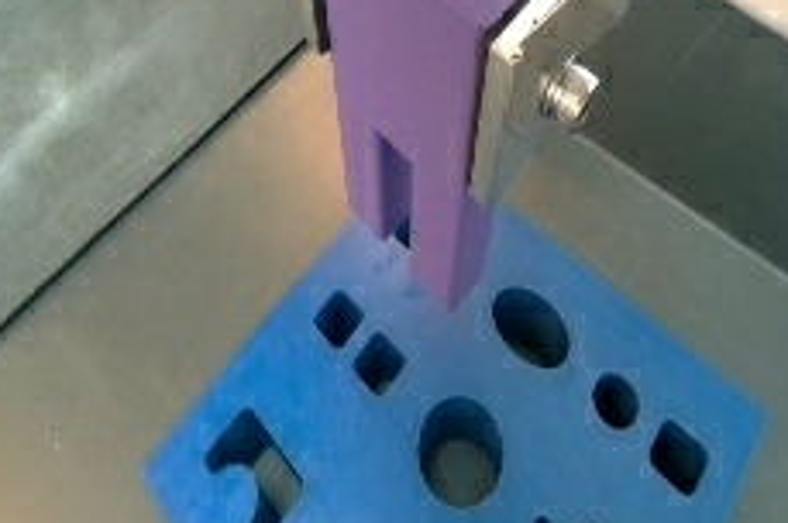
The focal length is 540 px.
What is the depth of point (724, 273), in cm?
35.8
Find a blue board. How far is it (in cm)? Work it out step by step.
Pixel: (535, 462)
Edges: (180, 424), (762, 424)
Span in pixels = 762 - 180 = 582 px
Physical span ~ 30.1 cm
Depth = focal length * physical span / span in pixels = 540 * 30.1 / 582 = 27.9 cm
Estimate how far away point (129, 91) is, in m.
0.444
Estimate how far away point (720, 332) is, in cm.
33.9
